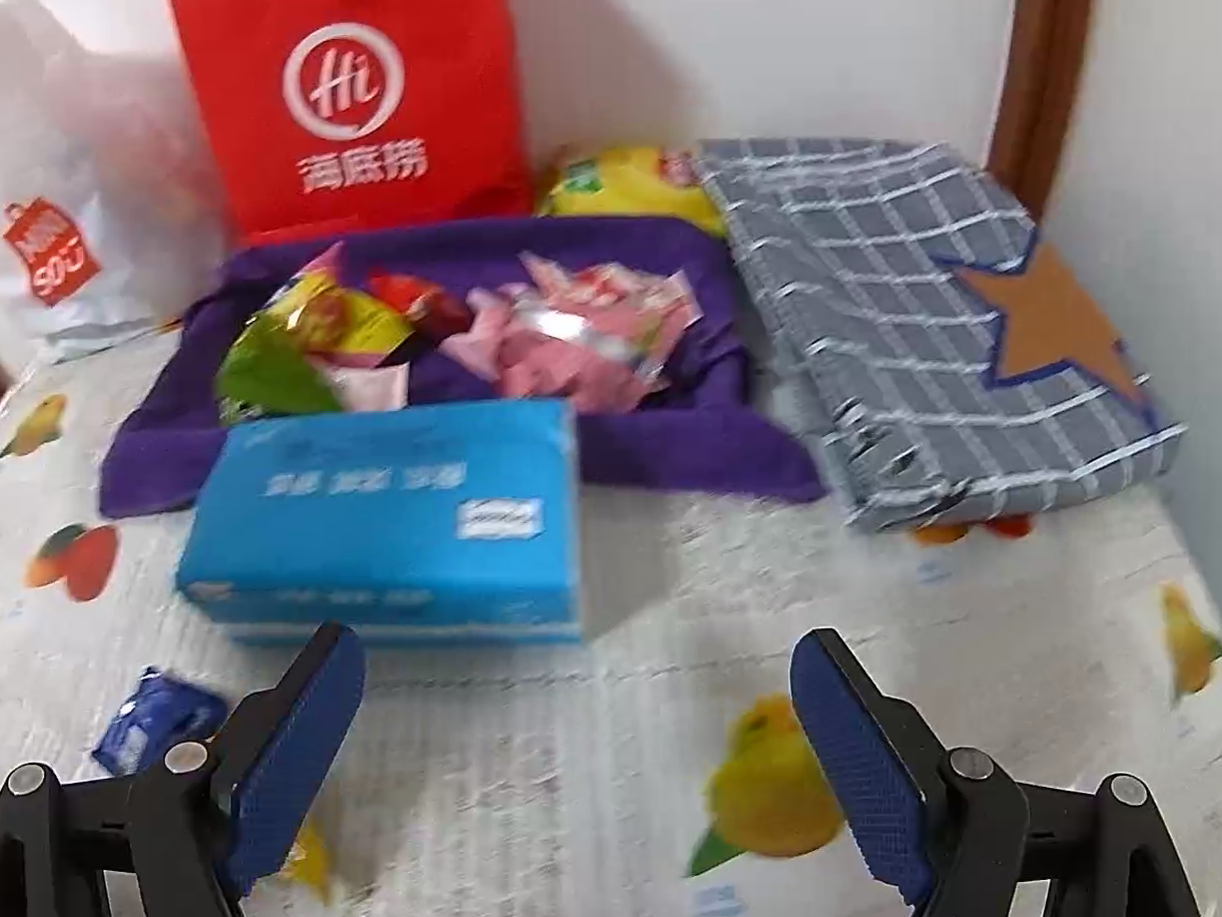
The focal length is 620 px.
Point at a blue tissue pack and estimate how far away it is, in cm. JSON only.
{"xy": [422, 525], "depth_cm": 20.3}
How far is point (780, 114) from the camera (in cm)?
45.1
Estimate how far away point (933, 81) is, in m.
0.41
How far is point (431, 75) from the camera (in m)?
0.33
